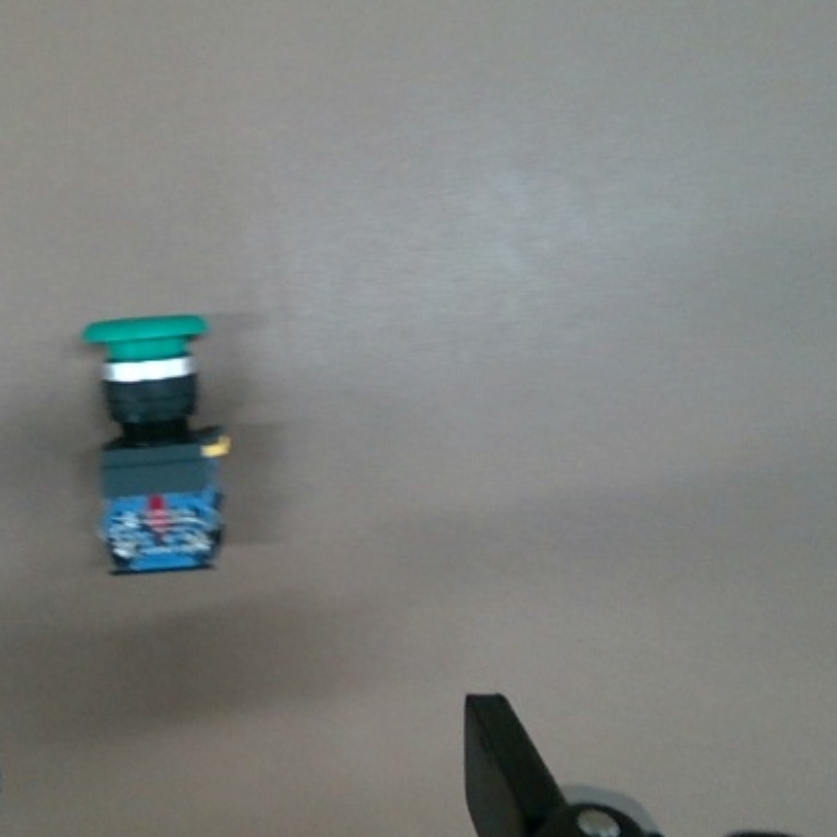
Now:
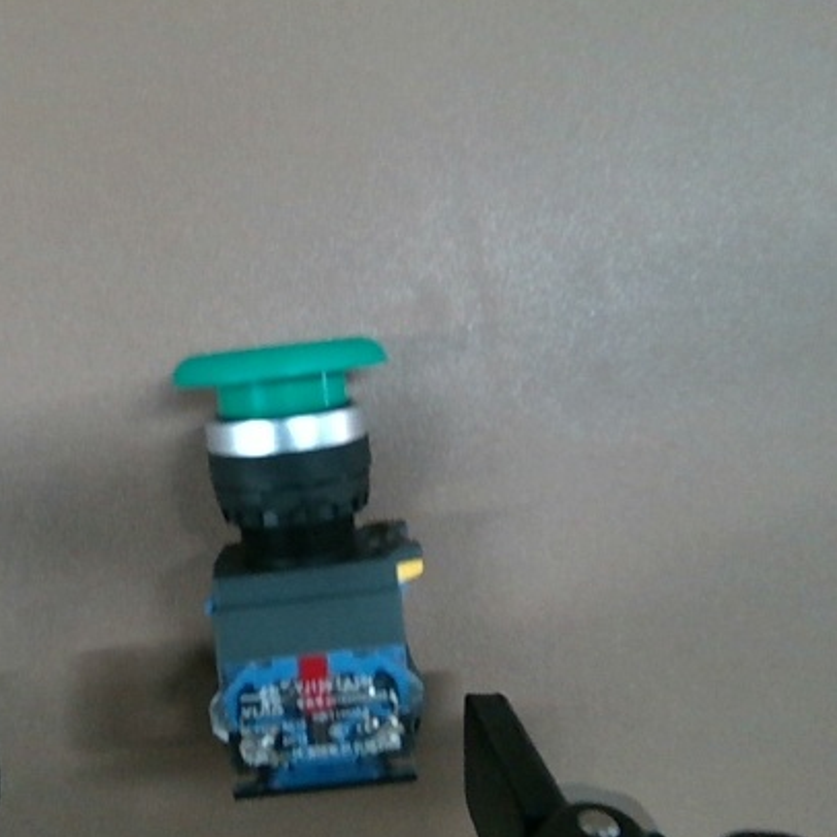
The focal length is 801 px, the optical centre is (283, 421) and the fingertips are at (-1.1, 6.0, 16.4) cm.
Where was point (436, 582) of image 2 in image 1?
[243, 464]
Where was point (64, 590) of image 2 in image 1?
[18, 460]
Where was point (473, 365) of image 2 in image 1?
[271, 333]
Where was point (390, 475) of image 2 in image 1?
[215, 398]
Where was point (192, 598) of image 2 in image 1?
[96, 468]
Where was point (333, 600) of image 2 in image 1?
[168, 465]
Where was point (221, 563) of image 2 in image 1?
[108, 444]
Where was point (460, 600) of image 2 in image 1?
[259, 476]
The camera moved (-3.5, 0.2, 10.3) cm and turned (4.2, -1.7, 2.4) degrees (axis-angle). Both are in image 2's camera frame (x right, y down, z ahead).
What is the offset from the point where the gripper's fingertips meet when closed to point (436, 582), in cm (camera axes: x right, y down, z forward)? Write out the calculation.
Same point in image 1: (243, 464)
Lens distortion: small
With the camera's turn undone = (243, 464) rotated by (-4.2, 1.7, -2.4) degrees = (270, 524)
Shift in x = 270 - 436 = -166 px
Pixels from centre = 270 - 283 = -13 px
Depth = (focal length * move right - pixels from centre * move ahead) / shift = (801 * (-3.5) - (-13) * 10.3) / (-166) = (-2803.5 - (-133.9)) / (-166) = -2669.6 / (-166) = 16.1 cm
Right of the camera = (x - centre x) * depth / focal length = (436 - 283) * 16.1 / 801 = 3.1 cm
Down from the camera = (y - centre y) * depth / focal length = (582 - 421) * 16.1 / 801 = 3.2 cm
From the fingertips = (right, down, depth) - fingertips = (3.1, 3.2, 16.1) - (-1.1, 6.0, 16.4) = (4.2, -2.8, -0.3) cm
Would closing now pinch that exact spot? no
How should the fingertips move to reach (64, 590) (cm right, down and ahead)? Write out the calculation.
Same point in image 1: (18, 460)
Lens distortion: small
With the camera's turn undone = (18, 460) rotated by (-4.2, 1.7, -2.4) degrees = (46, 529)
Shift in y = 529 - 590 = -61 px
Pixels from centre = 529 - 421 = 108 px
Depth = (focal length * move down - pixels from centre * move ahead) / shift = (801 * 0.2 - 108 * 10.3) / (-61) = (160.2 - 1112.4) / (-61) = -952.2 / (-61) = 15.6 cm
Right of the camera = (x - centre x) * depth / focal length = (64 - 283) * 15.6 / 801 = -4.3 cm
Down from the camera = (y - centre y) * depth / focal length = (590 - 421) * 15.6 / 801 = 3.3 cm
From the fingertips = (right, down, depth) - fingertips = (-4.3, 3.3, 15.6) - (-1.1, 6.0, 16.4) = (-3.2, -2.7, -0.8) cm
Would closing now pinch that exact spot? no
